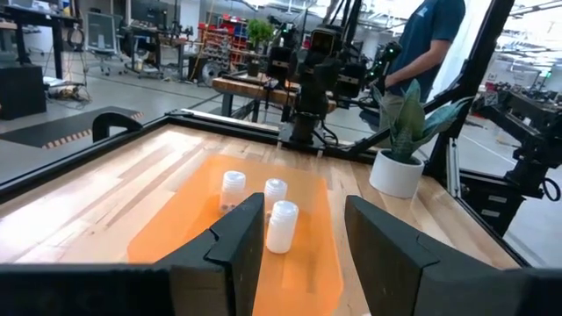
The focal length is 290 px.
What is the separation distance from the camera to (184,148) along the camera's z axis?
2.084 feet

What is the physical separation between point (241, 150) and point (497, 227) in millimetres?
720

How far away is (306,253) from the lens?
1.237ft

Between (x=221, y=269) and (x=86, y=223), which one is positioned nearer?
(x=221, y=269)

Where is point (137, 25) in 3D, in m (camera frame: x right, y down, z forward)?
(-2.294, -2.115, 4.430)

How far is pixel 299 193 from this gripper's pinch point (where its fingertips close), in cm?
37.0

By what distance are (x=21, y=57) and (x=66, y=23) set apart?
0.913 metres

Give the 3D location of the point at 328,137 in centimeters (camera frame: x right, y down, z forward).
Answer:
(12.9, -6.5, 80.8)

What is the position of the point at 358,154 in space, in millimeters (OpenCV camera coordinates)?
(198, -17, 747)

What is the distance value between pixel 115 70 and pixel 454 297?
566.0 centimetres

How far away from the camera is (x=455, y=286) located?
0.048 meters

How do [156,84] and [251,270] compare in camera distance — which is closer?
[251,270]

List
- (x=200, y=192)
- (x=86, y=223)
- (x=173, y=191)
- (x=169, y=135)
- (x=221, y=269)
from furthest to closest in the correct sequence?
(x=169, y=135) > (x=173, y=191) > (x=200, y=192) > (x=86, y=223) > (x=221, y=269)

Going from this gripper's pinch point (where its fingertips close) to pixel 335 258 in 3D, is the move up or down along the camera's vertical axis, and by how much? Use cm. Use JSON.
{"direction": "down", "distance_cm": 7.4}

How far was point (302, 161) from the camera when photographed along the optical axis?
0.687 m

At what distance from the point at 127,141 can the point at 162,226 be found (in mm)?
383

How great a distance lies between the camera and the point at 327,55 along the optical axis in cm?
55.6

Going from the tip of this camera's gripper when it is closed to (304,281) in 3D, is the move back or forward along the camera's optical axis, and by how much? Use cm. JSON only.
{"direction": "forward", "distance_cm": 22.1}

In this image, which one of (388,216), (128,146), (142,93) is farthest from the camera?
(142,93)

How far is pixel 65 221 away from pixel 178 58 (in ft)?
15.888

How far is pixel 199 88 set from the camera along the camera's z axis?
171.32 inches

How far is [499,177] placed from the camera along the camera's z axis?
0.775m

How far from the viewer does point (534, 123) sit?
70.7cm

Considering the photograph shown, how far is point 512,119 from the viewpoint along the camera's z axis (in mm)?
747

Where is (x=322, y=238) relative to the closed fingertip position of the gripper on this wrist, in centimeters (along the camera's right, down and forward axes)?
(3.9, 7.7, 24.2)

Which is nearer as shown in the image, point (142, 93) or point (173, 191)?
point (173, 191)

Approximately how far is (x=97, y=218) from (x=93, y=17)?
5.050 m
